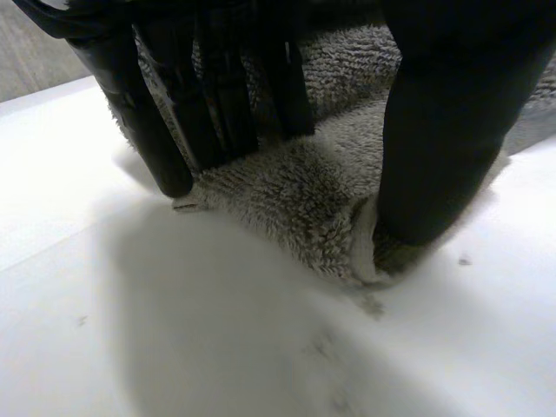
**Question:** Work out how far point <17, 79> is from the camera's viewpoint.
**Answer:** The distance from the camera to point <17, 79> comes out to 53.9 centimetres.

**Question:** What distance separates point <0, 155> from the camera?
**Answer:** The range from the camera to point <0, 155> is 28.0 centimetres.

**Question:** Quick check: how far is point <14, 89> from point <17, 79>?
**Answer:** Point <14, 89> and point <17, 79> are 1.6 centimetres apart.

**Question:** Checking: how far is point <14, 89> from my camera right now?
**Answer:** Point <14, 89> has a depth from the camera of 54.1 centimetres.

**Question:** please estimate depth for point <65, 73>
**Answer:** Point <65, 73> sits 57.6 centimetres from the camera.

